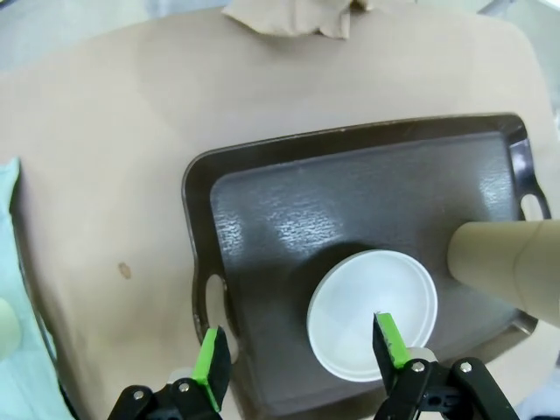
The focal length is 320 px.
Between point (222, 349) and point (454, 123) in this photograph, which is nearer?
point (222, 349)

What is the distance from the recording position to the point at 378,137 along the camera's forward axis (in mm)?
285

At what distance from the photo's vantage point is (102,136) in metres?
0.241

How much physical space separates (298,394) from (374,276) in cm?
13.8

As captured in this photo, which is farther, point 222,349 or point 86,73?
point 86,73

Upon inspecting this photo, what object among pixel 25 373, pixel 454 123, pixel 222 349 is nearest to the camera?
pixel 222 349

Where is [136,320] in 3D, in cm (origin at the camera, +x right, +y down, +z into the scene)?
(-12.5, 9.4, 25.8)

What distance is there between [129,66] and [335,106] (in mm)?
198

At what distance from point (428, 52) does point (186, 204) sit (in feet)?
1.044

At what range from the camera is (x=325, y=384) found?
28.0 cm

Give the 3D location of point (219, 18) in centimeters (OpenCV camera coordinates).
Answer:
(-5.4, -18.9, 26.0)

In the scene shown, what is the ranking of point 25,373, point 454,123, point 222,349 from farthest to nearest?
point 454,123 > point 25,373 > point 222,349

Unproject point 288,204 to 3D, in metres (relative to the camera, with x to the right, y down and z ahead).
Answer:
(0.011, -0.011, 0.277)

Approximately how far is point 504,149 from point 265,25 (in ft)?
0.999

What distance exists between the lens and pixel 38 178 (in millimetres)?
226

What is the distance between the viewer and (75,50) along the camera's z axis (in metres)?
0.226

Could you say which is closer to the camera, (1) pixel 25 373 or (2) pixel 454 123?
(1) pixel 25 373

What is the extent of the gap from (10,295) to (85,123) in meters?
0.169

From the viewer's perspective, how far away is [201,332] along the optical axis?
262 millimetres

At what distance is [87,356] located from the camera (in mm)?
246

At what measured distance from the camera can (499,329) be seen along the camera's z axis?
0.305 meters

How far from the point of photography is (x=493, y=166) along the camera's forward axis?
0.302 m

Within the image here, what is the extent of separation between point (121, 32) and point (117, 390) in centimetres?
34.3
